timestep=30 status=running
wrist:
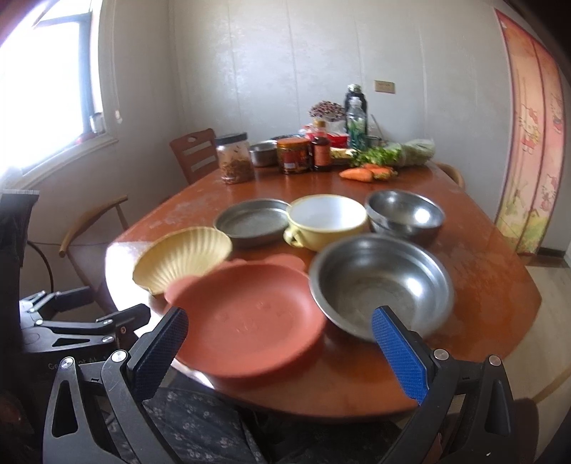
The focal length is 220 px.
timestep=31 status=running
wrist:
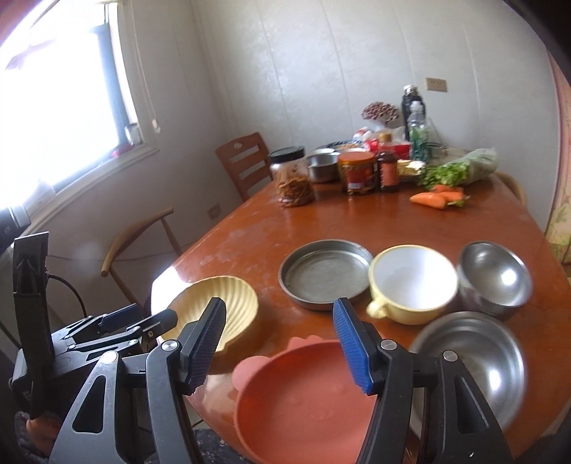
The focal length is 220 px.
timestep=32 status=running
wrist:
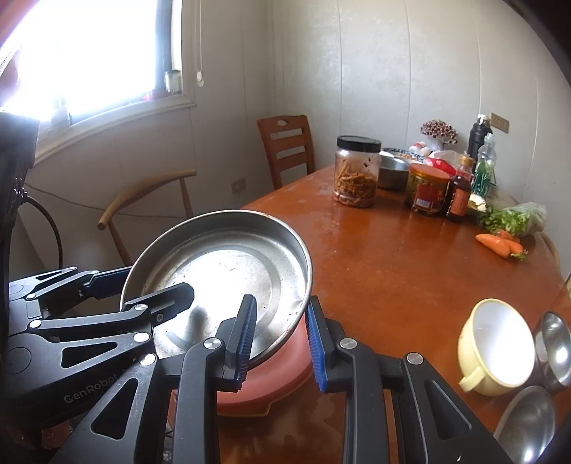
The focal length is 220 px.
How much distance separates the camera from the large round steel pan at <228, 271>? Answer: roughly 0.166 m
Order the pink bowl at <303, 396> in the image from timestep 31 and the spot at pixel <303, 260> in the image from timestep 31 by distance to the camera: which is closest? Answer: the pink bowl at <303, 396> in the image from timestep 31
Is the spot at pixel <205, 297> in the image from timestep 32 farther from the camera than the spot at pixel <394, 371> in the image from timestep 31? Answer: yes
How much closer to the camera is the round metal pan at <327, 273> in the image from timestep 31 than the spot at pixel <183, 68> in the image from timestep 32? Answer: 0.371 m
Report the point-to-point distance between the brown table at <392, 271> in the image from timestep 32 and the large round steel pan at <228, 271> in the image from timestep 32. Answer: roughly 0.225 m
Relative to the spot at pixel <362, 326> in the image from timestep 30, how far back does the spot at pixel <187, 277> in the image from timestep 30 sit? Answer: roughly 0.040 m
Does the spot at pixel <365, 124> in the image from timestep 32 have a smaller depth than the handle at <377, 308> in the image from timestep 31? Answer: no
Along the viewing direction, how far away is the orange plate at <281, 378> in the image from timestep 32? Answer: roughly 0.137 m
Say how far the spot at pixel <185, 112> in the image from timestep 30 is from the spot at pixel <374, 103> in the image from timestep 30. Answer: roughly 1.302 m
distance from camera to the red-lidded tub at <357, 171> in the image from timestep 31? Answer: roughly 0.497 m
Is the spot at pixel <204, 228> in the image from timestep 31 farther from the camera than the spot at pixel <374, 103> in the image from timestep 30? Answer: yes
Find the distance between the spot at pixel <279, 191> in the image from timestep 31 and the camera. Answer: roughly 0.549 m
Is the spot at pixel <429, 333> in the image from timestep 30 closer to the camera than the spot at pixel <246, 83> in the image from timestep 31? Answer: yes
